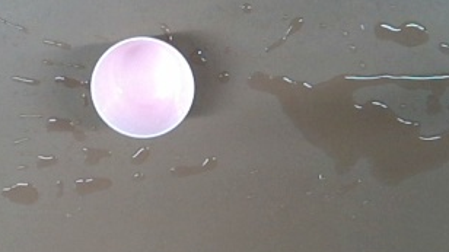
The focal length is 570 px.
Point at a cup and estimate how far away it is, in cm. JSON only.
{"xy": [143, 86], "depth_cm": 50.1}
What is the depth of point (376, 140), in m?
0.520
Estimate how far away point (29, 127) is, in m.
0.521
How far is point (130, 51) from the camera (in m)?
0.451
